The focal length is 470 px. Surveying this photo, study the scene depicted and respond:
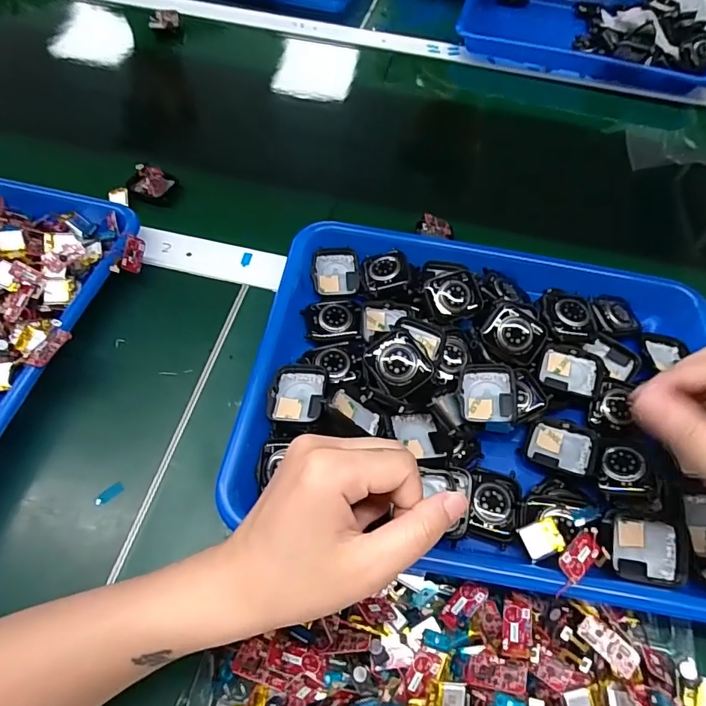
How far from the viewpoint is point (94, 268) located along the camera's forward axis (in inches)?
14.13

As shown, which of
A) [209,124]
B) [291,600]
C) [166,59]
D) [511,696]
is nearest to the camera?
[291,600]

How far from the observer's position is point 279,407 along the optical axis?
30.2 centimetres

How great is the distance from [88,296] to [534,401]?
1.075 ft

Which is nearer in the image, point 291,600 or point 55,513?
point 291,600

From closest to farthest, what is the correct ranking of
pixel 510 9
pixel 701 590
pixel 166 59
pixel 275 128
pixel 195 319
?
pixel 701 590 < pixel 195 319 < pixel 510 9 < pixel 166 59 < pixel 275 128

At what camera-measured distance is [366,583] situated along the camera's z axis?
0.198m

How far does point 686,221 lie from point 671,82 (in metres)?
1.414

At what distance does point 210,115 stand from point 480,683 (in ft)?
5.286

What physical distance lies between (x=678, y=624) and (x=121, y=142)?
146.3 cm

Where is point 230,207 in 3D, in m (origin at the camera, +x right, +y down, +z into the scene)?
(-0.433, -0.515, 1.662)

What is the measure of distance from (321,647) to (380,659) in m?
0.031

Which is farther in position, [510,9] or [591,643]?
[510,9]

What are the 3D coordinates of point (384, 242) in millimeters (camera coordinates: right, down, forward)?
(25, -88, 376)

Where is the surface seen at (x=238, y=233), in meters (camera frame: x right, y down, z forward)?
(-0.420, -0.439, 1.728)

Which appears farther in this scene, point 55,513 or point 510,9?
point 510,9

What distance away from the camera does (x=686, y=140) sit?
2.108ft

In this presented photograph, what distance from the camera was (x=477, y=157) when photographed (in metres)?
1.131

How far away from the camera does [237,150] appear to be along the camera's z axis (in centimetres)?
159.1

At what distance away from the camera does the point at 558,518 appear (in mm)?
275

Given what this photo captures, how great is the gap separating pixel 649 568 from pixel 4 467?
40.4 cm

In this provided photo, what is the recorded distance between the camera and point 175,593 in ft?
0.710

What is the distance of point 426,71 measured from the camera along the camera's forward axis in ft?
2.702
